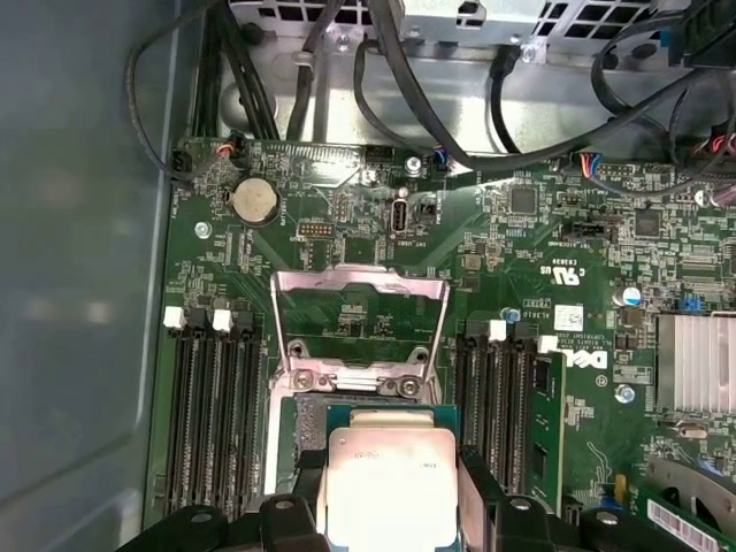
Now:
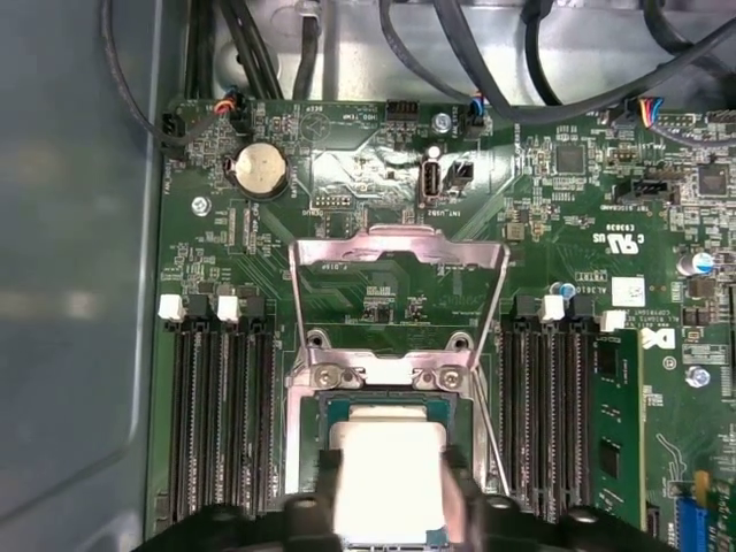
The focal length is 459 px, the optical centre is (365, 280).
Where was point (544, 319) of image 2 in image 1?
[490, 339]
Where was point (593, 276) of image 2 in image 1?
[539, 303]
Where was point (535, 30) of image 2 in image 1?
[499, 86]
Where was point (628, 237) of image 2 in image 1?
[571, 270]
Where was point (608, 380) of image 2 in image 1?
[542, 393]
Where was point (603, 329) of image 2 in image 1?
[539, 350]
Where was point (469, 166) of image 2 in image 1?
[433, 205]
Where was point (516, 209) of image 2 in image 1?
[475, 243]
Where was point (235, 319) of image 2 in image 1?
[227, 329]
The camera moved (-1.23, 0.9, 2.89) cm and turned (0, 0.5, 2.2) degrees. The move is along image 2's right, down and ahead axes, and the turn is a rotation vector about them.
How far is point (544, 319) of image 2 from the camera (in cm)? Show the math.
Match in image 1: (490, 339)
Lens distortion: small
Corrected for the turn = (490, 339) rotated by (0, -0.5, -2.2) degrees = (488, 334)
Parallax in x = 488 - 544 = -56 px
Pixels from centre = 488 - 365 = 123 px
Depth = (focal length * move right - pixels from centre * move ahead) / parallax = (459 * (-1.23) - 123 * 2.89) / (-56) = (-564.57 - 355.47) / (-56) = -920.04 / (-56) = 16.4 cm
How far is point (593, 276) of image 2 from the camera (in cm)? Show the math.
Match in image 1: (539, 303)
Lens distortion: small
Corrected for the turn = (539, 303) rotated by (0, -0.5, -2.2) degrees = (535, 296)
Parallax in x = 535 - 593 = -58 px
Pixels from centre = 535 - 365 = 170 px
Depth = (focal length * move right - pixels from centre * move ahead) / parallax = (459 * (-1.23) - 170 * 2.89) / (-58) = (-564.57 - 491.3) / (-58) = -1055.87 / (-58) = 18.2 cm
